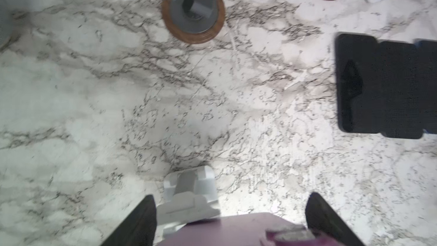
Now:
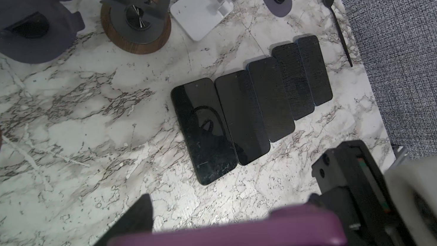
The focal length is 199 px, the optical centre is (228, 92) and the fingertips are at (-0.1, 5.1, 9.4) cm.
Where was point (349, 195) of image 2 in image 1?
out of view
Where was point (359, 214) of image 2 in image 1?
out of view
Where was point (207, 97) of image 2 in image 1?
[368, 54]
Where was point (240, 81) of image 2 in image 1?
[404, 53]
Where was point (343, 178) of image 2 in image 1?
out of view
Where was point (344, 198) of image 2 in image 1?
out of view
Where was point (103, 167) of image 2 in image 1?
[271, 71]
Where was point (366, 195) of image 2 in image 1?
out of view
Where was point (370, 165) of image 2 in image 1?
out of view
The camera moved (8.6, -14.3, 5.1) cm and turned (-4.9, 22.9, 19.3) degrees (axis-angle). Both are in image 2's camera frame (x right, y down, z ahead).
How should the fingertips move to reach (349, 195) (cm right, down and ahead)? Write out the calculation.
In image 1: out of view, so can't triangulate
Depth by eye ≈ 11.8 cm
Right of the camera ≈ 7.2 cm
Down from the camera ≈ 5.7 cm
Offset = (right, down, depth) - fingertips = (7.2, 5.7, 11.8) - (-0.1, 5.1, 9.4) = (7.3, 0.6, 2.4) cm
Between the fingers? no
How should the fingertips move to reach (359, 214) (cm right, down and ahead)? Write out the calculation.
In image 1: out of view, so can't triangulate
Depth by eye ≈ 11.2 cm
Right of the camera ≈ 7.4 cm
Down from the camera ≈ 6.4 cm
Offset = (right, down, depth) - fingertips = (7.4, 6.4, 11.2) - (-0.1, 5.1, 9.4) = (7.5, 1.3, 1.8) cm
Between the fingers? no
